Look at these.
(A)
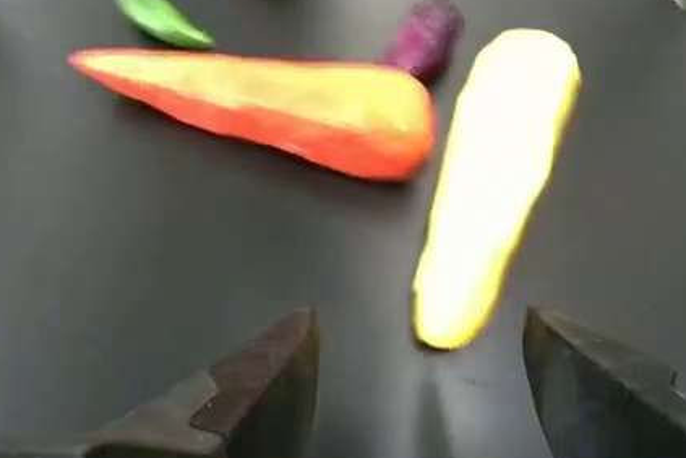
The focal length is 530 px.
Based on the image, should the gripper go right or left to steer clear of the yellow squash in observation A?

Left

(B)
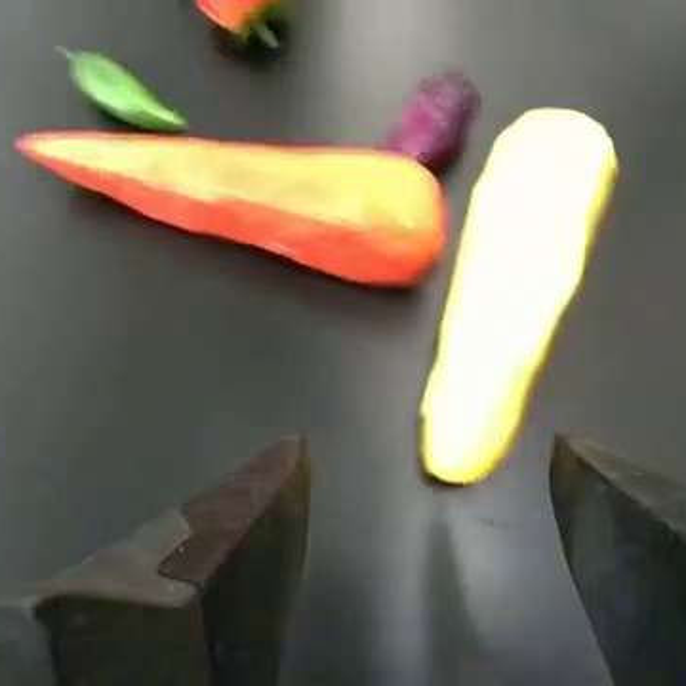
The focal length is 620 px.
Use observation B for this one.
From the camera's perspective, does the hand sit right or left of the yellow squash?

Left

